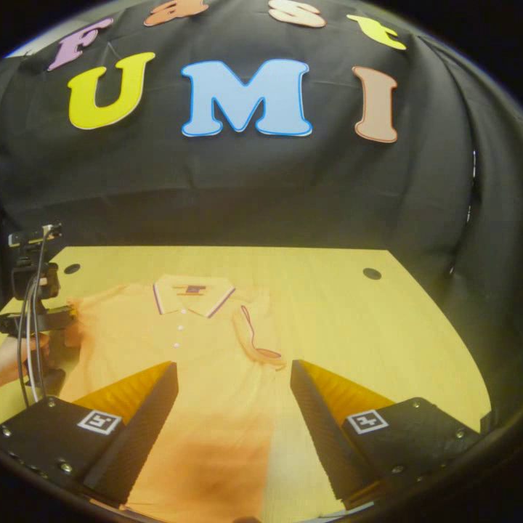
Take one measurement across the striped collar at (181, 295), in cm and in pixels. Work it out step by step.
Physical size ≈ 15.6 cm
Edges: (154, 294), (227, 298)
Apparent size = √((227 - 154)² + (298 - 294)²) = 73 px
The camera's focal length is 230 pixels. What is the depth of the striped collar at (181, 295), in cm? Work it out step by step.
Depth = focal length × physical size / apparent size = 230 × 15.6 / 73 = 49.2 cm
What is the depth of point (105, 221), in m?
0.66
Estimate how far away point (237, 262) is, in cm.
59.3
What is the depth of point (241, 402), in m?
0.28
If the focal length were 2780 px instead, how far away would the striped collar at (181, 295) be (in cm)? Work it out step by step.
Depth = focal length × physical size / apparent size = 2780 × 15.6 / 73 = 594.1 cm
